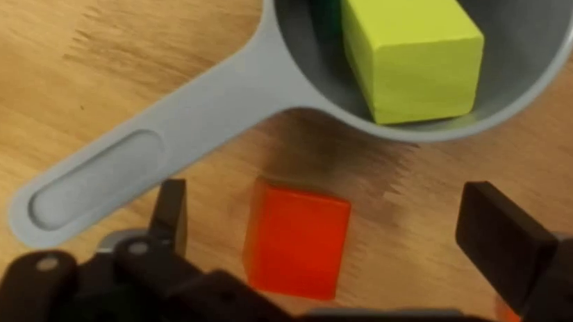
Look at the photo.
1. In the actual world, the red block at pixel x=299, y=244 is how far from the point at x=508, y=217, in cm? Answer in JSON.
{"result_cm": 5.9}
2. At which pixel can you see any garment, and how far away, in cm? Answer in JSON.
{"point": null, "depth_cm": null}
